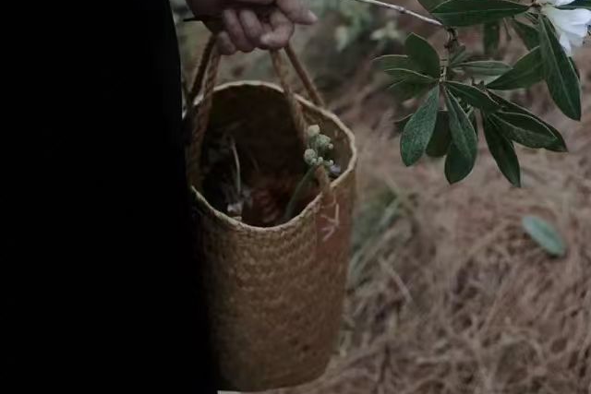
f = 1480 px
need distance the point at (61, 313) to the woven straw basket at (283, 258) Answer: The distance is about 0.23m.
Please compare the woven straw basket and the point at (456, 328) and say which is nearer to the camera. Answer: The woven straw basket is the nearer one.
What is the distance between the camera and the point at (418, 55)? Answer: 1.25m, roughly.
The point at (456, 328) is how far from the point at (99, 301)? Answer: Somewhere around 0.78m.
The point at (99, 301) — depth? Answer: About 1.25m from the camera.
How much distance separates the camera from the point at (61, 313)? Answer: I'd say 1.22m.
